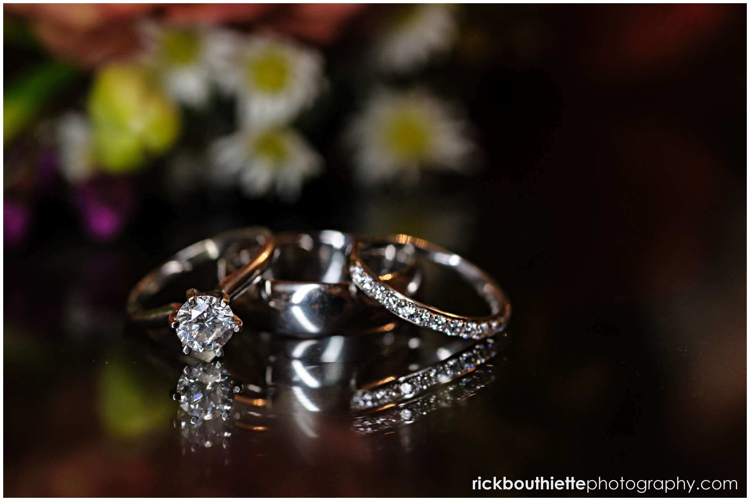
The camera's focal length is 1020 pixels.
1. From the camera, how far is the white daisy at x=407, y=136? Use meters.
Estimated at 0.18 meters.
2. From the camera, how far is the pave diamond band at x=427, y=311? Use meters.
Estimated at 0.12 meters.
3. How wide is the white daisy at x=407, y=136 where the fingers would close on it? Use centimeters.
It's about 2 centimeters across.
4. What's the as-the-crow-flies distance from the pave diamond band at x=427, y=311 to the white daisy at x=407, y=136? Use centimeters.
Looks like 7 centimeters.
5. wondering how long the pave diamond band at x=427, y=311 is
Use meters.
It measures roughly 0.02 meters.
